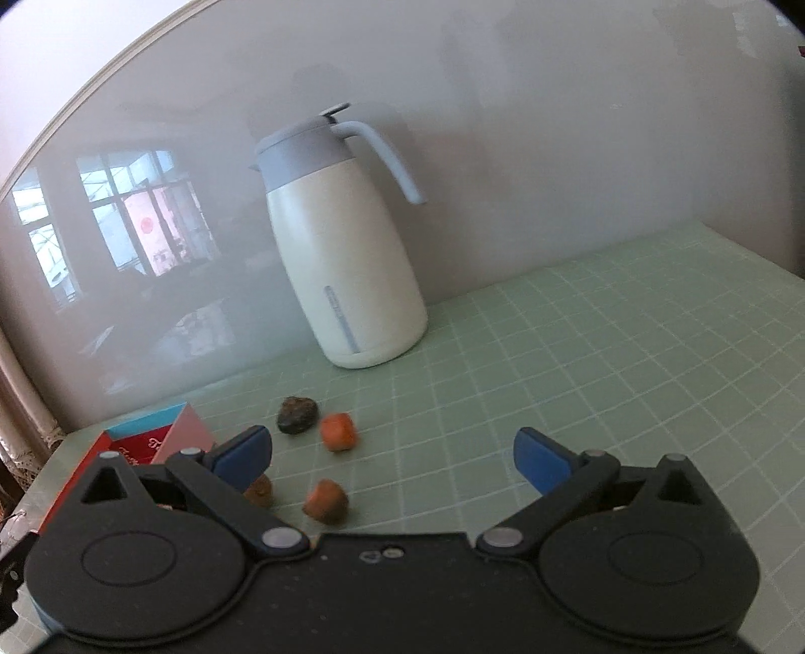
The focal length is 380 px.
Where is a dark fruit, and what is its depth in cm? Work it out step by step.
Position in the image: (297, 415)
Endpoints: (296, 435), (300, 397)
Size in pixels = sqrt((300 - 296)^2 + (435 - 397)^2) = 38 px
True size ≈ 3.7 cm
Depth = focal length * true size / size in pixels = 380 * 3.7 / 38 = 37.0 cm
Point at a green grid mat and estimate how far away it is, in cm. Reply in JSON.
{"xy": [604, 352], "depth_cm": 28.9}
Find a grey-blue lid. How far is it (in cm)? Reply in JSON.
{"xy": [305, 156], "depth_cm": 32.2}
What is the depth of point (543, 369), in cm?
30.5
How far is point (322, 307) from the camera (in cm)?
38.1
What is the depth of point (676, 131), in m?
0.388
